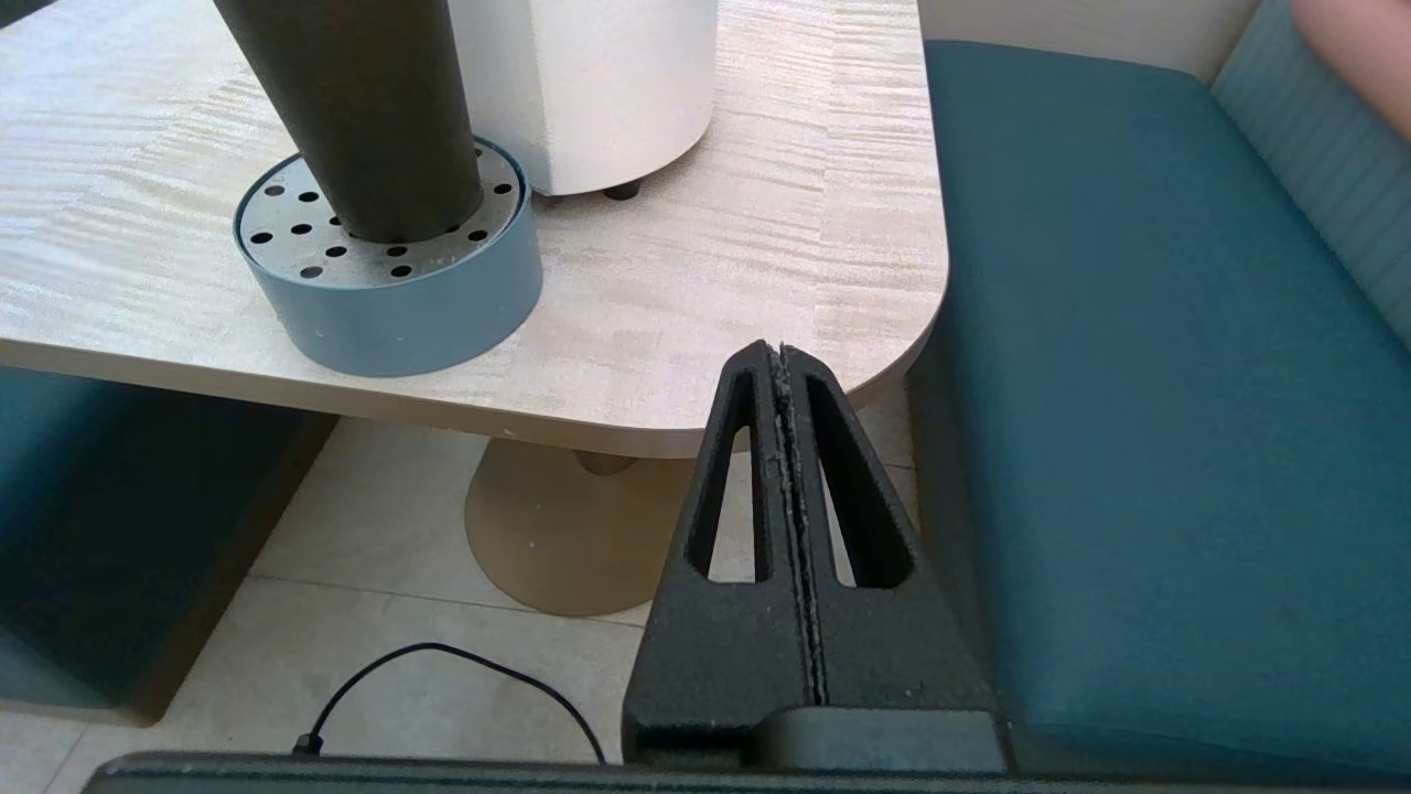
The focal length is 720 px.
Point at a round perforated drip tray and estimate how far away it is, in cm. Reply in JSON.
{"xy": [295, 240], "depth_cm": 29.0}
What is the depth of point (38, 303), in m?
0.329
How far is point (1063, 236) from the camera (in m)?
0.879
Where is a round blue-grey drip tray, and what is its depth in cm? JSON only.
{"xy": [389, 307], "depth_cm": 27.9}
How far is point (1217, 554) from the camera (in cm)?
60.3
